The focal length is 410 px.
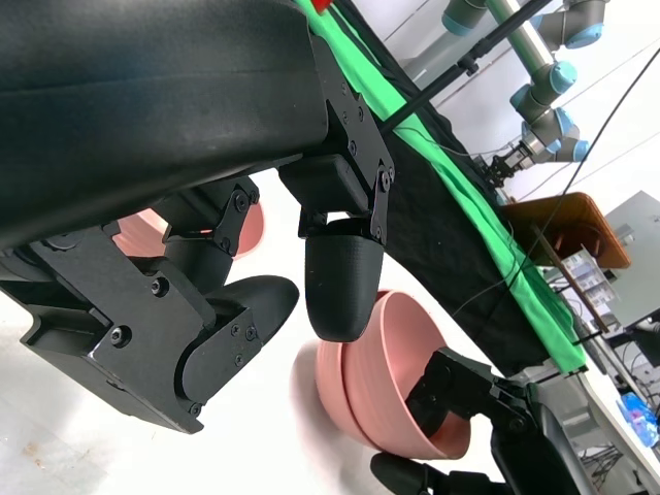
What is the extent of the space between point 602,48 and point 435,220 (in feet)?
5.373

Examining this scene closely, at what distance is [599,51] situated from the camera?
1882 millimetres

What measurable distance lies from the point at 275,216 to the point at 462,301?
68.6 centimetres

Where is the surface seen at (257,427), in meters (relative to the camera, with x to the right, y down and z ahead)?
(-0.048, 0.111, 0.250)

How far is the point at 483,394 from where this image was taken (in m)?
0.249

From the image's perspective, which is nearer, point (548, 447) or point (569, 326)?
point (548, 447)

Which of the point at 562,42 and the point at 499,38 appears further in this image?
the point at 562,42

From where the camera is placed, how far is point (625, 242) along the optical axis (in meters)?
1.452

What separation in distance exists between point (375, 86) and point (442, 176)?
0.804ft

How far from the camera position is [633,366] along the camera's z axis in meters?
2.926

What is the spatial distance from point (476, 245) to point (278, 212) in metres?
0.622

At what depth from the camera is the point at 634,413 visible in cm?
123.6

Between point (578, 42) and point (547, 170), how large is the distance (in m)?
0.603

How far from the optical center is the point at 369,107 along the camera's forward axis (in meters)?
0.851

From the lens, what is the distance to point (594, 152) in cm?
202.8

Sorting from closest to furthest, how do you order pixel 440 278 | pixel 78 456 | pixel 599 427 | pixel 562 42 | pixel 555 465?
1. pixel 78 456
2. pixel 555 465
3. pixel 440 278
4. pixel 599 427
5. pixel 562 42

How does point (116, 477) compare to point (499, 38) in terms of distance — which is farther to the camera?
point (499, 38)

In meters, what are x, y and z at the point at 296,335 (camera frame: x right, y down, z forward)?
(-0.033, 0.073, 0.339)

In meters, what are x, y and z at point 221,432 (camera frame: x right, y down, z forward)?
(-0.064, 0.104, 0.229)

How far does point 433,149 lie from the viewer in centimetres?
95.2

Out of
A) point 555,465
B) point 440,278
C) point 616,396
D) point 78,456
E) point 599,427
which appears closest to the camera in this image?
point 78,456

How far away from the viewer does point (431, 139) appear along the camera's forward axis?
100.3 centimetres

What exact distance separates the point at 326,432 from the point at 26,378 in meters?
0.193
